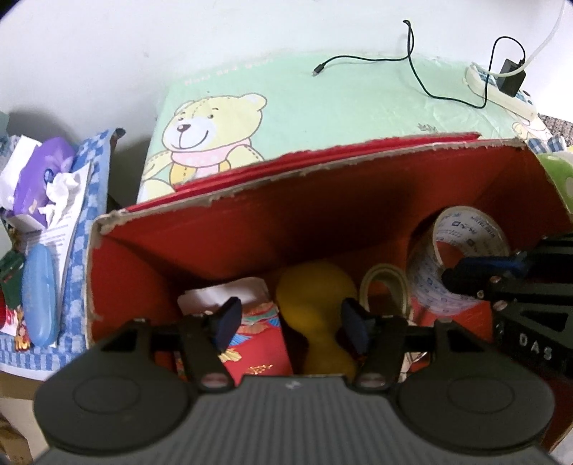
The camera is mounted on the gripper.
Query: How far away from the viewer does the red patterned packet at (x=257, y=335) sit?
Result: 170 millimeters.
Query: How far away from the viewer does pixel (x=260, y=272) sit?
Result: 229 millimeters.
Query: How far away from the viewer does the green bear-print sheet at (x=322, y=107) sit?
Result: 348 millimeters.
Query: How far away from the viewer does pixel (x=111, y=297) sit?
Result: 112 millimeters.
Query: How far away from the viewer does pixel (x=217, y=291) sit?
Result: 195 millimeters.
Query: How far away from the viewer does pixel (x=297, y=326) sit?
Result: 180 millimeters.
